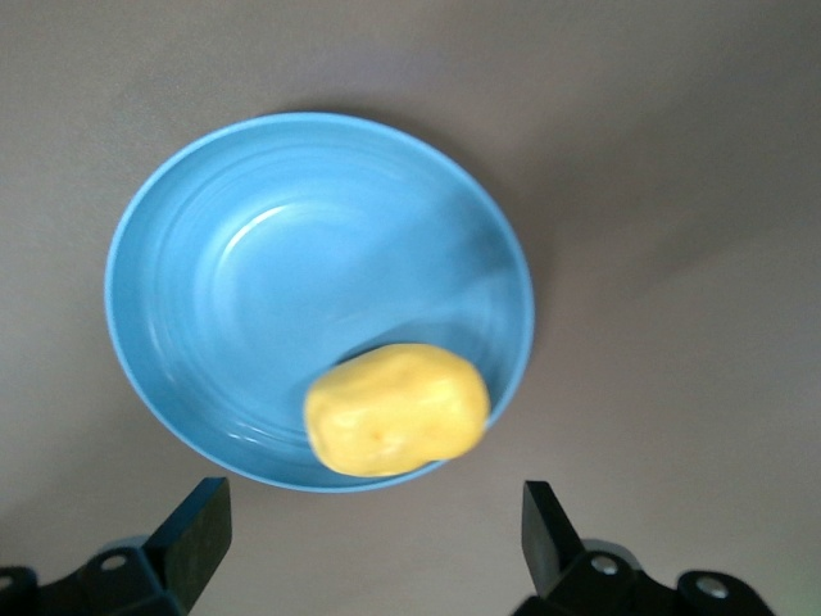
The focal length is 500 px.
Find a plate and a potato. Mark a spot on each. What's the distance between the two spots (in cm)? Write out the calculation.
Plate: at (257, 257), depth ~ 24.1 cm
Potato: at (398, 410), depth ~ 22.2 cm
Offset in the image plane ~ 9.9 cm
Depth offset = 24.1 - 22.2 = 1.9 cm
Straight-line distance = sqrt(offset in the image plane**2 + depth offset**2) = sqrt(9.9**2 + 1.9**2) = 10.1 cm
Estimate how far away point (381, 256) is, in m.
0.242
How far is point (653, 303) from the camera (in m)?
0.258
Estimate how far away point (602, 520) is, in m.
0.326
